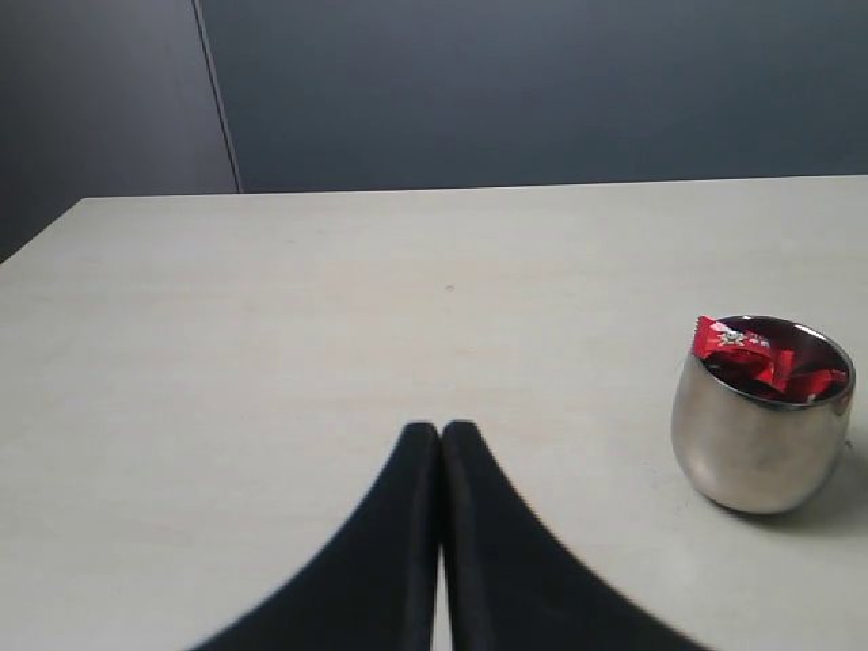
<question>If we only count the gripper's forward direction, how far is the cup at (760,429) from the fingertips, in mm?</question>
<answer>159 millimetres</answer>
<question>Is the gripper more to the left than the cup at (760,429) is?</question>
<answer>yes</answer>
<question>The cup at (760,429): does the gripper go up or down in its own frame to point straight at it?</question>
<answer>down</answer>
